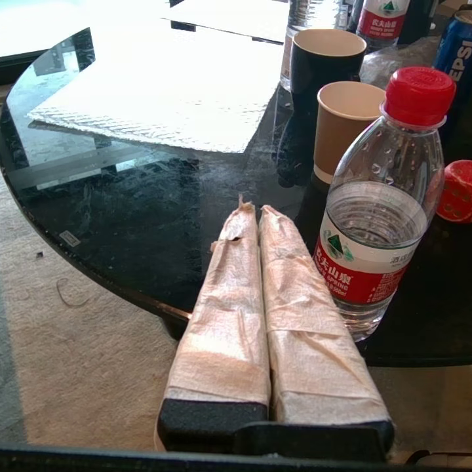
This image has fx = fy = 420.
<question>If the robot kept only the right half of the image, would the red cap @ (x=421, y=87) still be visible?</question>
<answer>Yes</answer>
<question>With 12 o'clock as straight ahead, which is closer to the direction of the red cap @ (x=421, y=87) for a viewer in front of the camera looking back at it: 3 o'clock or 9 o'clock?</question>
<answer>9 o'clock</answer>
